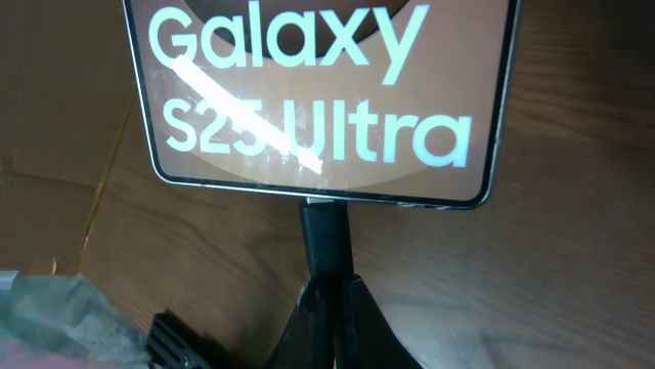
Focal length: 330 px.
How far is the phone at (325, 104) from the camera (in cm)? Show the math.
True size ≈ 7.6 cm
Edge pixels: (141, 104), (505, 104)
Size in the image = 505 - 141 = 364 px
Distance = focal length * true size / size in the image = 330 * 7.6 / 364 = 6.9 cm
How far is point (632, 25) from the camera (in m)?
0.300
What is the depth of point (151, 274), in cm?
60.8
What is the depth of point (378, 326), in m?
0.067
